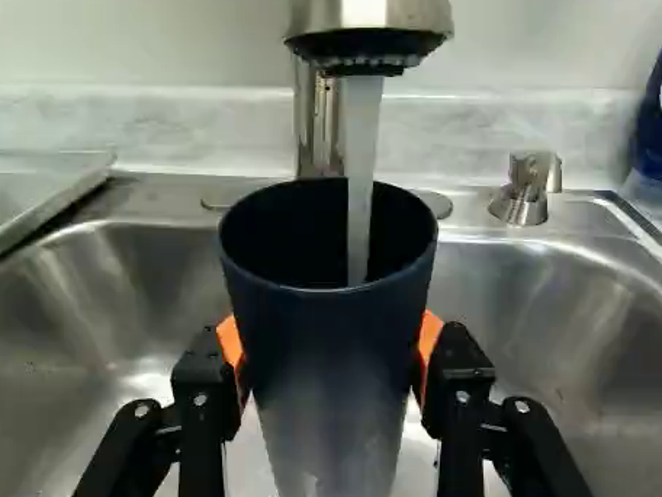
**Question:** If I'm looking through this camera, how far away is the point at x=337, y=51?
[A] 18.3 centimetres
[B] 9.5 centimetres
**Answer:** [B]

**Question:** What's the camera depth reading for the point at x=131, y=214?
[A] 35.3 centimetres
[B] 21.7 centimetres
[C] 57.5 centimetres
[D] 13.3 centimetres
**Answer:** [A]

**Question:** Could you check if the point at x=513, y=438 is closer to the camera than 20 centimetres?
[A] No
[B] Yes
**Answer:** [B]

